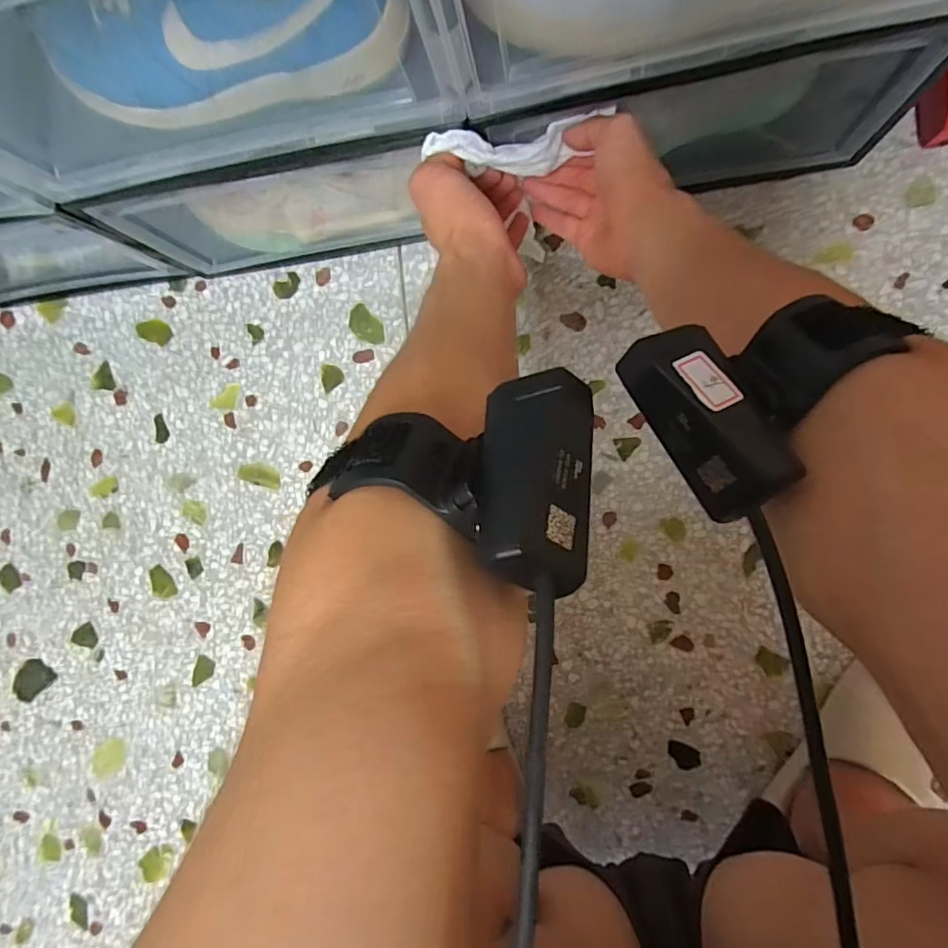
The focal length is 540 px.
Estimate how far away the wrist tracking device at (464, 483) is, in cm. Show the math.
Endpoints: (311, 483), (592, 483)
True size: about 9.8 cm
Apparent size = 592 - 311 = 281 px
Distance from the camera = focal length * true size / apparent size = 540 * 9.8 / 281 = 18.8 cm
